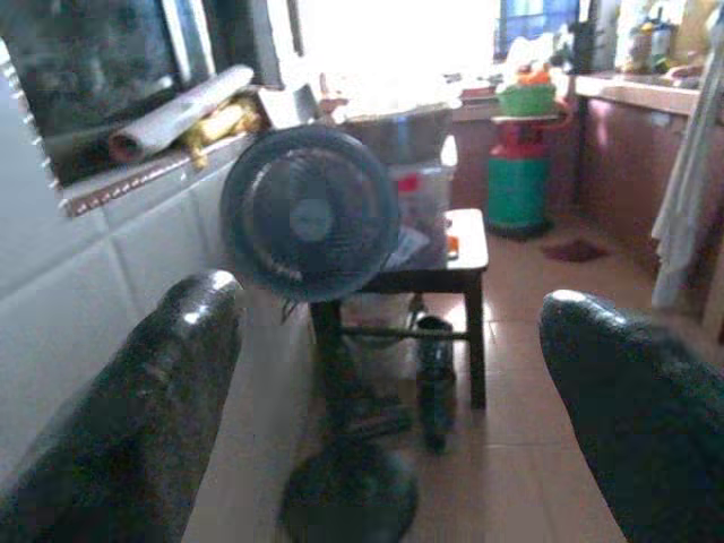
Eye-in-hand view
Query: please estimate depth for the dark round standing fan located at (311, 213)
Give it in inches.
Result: 23.4
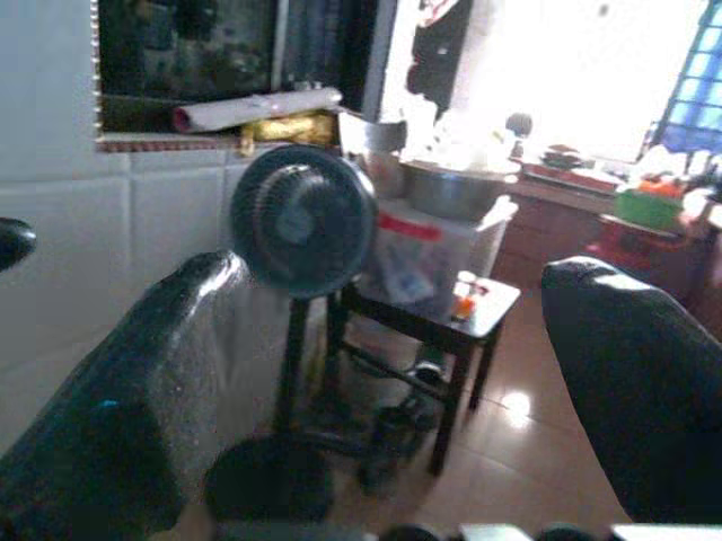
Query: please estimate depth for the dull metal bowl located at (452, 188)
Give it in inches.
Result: 37.6
